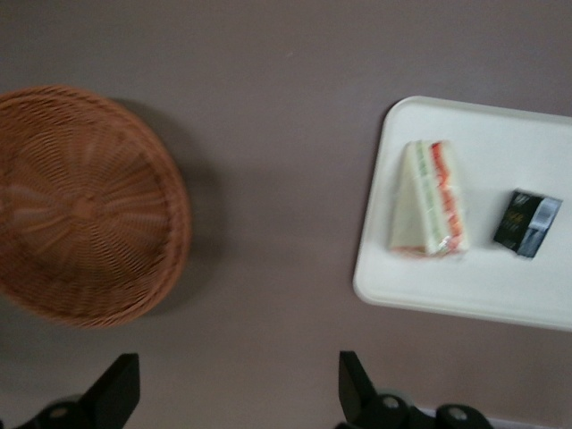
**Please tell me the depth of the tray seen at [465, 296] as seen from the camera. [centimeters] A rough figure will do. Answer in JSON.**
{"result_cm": 47}

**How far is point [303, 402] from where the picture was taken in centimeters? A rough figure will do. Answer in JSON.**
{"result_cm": 52}

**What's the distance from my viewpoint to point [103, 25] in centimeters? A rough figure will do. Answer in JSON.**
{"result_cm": 41}

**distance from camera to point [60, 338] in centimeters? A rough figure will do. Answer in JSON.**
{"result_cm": 51}

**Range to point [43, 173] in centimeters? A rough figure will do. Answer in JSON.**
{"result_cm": 44}

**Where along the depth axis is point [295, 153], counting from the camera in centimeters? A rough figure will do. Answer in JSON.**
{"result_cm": 43}

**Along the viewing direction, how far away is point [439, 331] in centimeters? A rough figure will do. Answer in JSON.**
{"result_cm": 48}

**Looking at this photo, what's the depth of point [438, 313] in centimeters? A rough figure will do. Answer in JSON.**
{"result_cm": 47}

